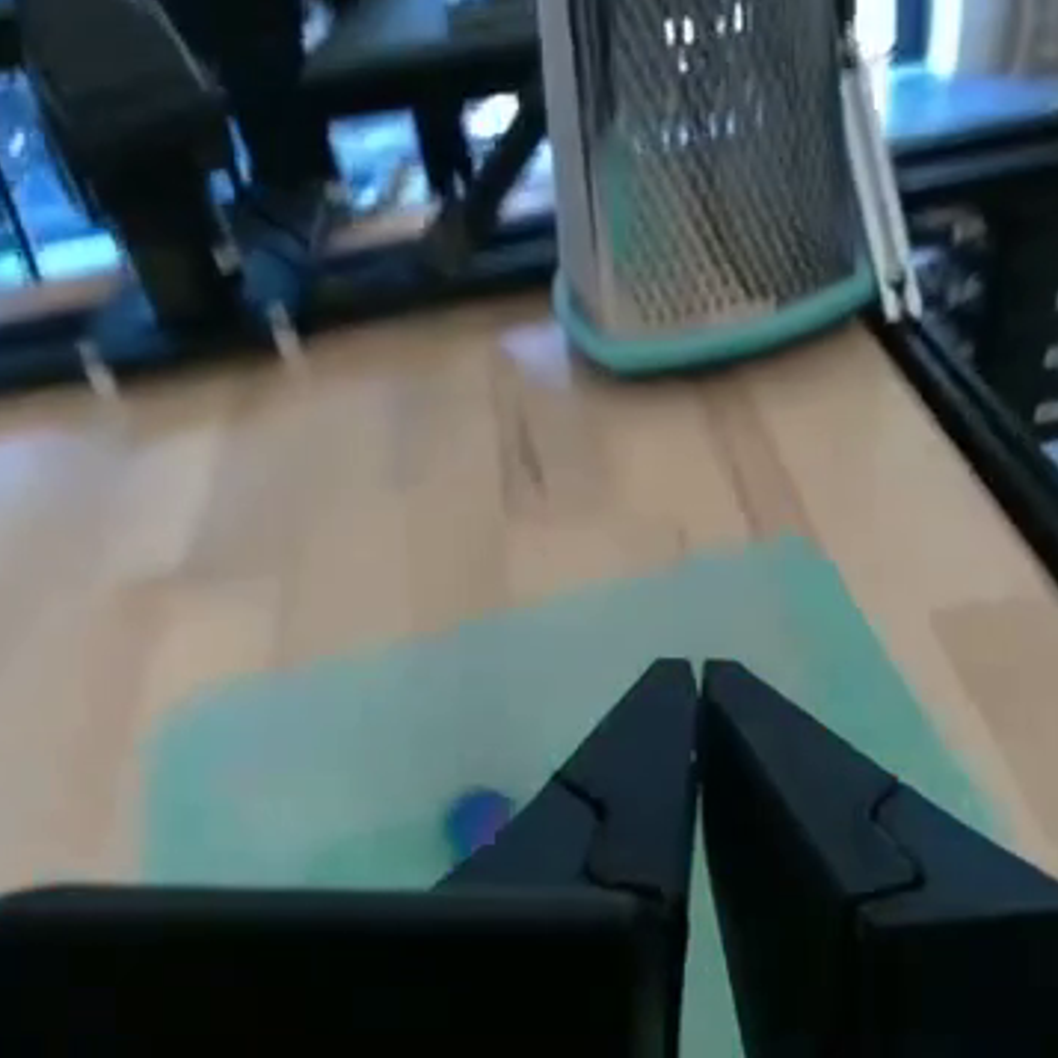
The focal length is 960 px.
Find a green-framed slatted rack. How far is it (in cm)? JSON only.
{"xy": [712, 140], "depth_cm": 41.6}
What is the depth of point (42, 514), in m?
0.462
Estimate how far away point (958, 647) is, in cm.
32.3
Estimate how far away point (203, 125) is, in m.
0.486
